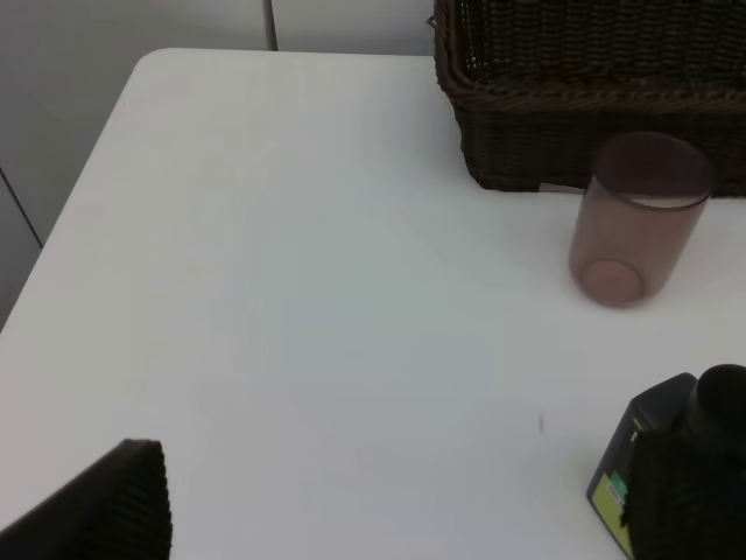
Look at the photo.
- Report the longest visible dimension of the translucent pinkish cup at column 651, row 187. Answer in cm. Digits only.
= 11
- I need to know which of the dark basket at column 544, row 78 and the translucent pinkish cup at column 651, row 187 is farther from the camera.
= dark basket
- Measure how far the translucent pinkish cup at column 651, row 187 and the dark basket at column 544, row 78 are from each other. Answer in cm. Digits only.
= 24
